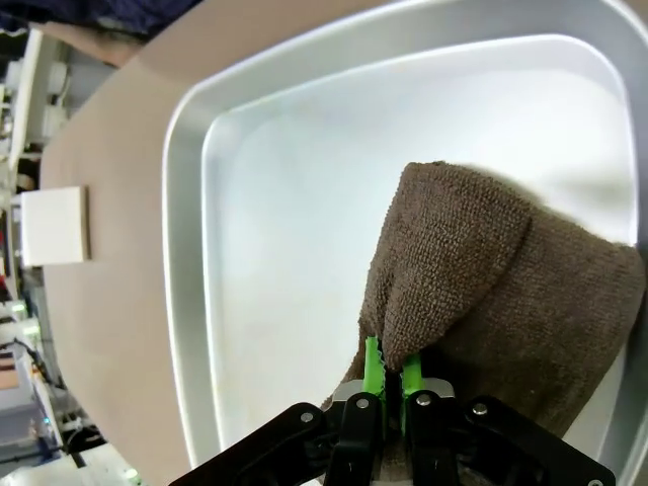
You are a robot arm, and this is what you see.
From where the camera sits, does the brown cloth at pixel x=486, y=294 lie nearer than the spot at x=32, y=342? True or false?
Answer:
True.
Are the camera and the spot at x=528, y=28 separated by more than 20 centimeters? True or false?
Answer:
False.
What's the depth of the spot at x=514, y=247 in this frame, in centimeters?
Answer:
11.3 centimeters.
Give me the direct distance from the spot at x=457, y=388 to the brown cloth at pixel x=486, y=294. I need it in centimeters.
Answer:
3.9 centimeters.
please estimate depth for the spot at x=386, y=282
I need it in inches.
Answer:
5.2 inches.
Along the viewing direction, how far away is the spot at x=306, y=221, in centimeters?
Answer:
20.1 centimeters.
